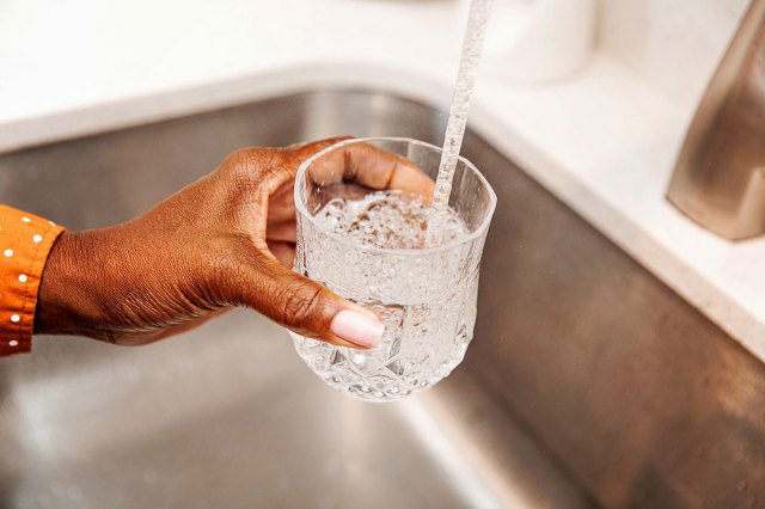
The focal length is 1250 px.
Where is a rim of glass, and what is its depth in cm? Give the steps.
Location: (377, 249)
Edge pixels: (295, 184), (489, 218)
Span in pixels = √((489 − 295)² + (218 − 184)²) = 197 px
True span ≈ 7.9 cm
Distance = focal length × true span / span in pixels = 1250 × 7.9 / 197 = 50.1 cm
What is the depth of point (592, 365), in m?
0.653
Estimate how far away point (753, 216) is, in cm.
60.0
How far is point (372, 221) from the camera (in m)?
0.561
